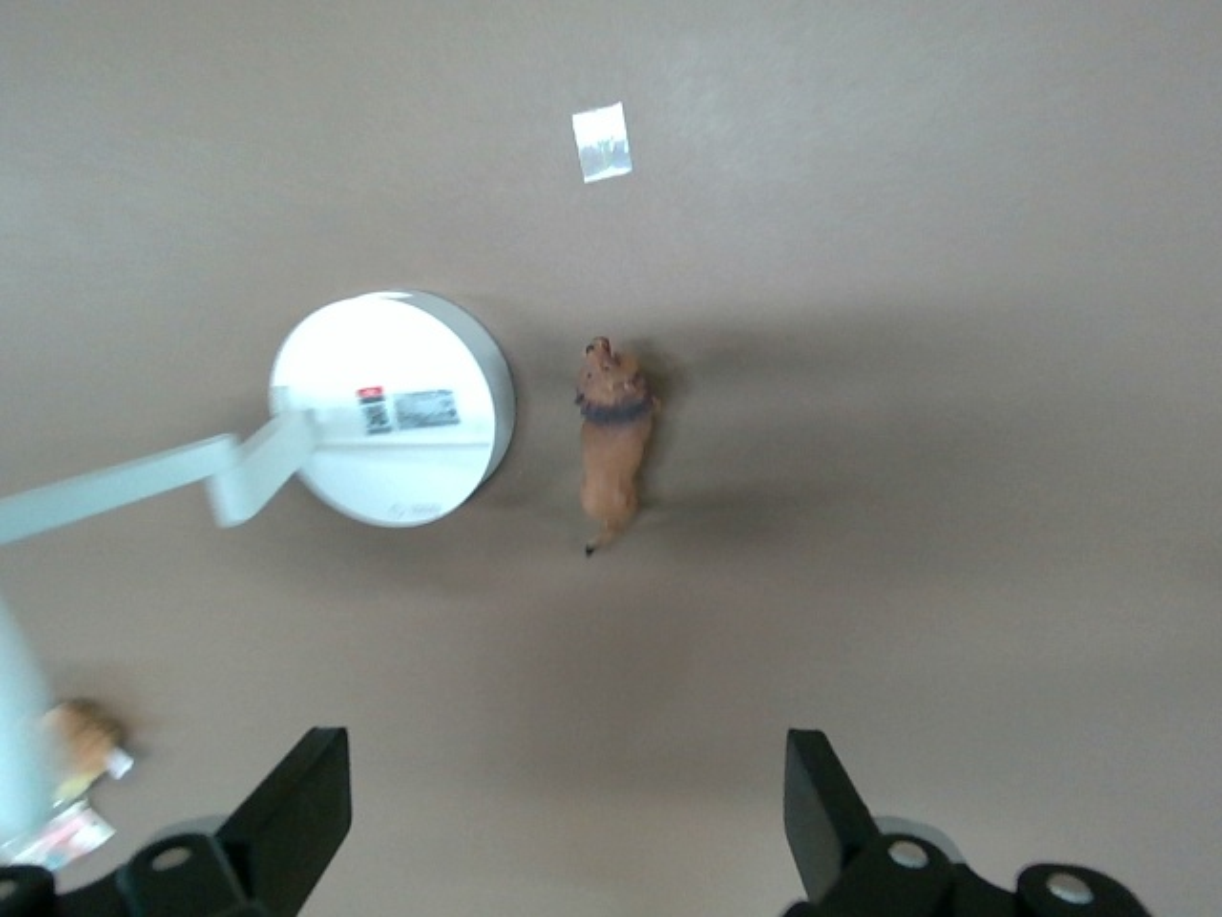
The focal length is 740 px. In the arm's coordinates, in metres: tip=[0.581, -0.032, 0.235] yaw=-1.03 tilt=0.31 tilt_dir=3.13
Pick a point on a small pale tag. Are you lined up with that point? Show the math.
Small pale tag: at (604, 140)
Going straight down, the gripper lands at: (669, 432)
Gap right in the image ~ -0.030 m
Gap up in the image ~ 0.140 m
Image right, in the arm's axes = (cos(yaw), sin(yaw)) = (cos(-1.03), sin(-1.03)) = (0.515, -0.857)
Image up, in the arm's axes = (-sin(yaw), cos(yaw)) = (0.857, 0.515)
Move = gap right * image right + gap up * image up = -0.030 * (0.515, -0.857) + 0.140 * (0.857, 0.515) = (0.105, 0.098) m
New position = tip + move = (0.581, -0.032) + (0.105, 0.098) = (0.686, 0.066) m
Distance to move = sqrt(0.105**2 + 0.098**2) = 0.144 m
Lined up (within 0.02 m)? 0.144 >= 0.02, so no
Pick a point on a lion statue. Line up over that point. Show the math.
Lion statue: at (611, 447)
Going straight down, the gripper lands at: (669, 432)
Gap right in the image ~ -0.020 m
Gap up in the image ~ 0.010 m, after correcting for the viewing angle (in raw pixels, the point is below the landing spot)
Image right, in the arm's axes = (cos(yaw), sin(yaw)) = (cos(-1.03), sin(-1.03)) = (0.515, -0.857)
Image up, in the arm's axes = (-sin(yaw), cos(yaw)) = (0.857, 0.515)
Move = gap right * image right + gap up * image up = -0.020 * (0.515, -0.857) + 0.010 * (0.857, 0.515) = (-0.002, 0.022) m
New position = tip + move = (0.581, -0.032) + (-0.002, 0.022) = (0.579, -0.010) m
Distance to move = sqrt((-0.002)**2 + 0.022**2) = 0.022 m
Lined up before the move (within 0.02 m)? 0.022 >= 0.02, so no
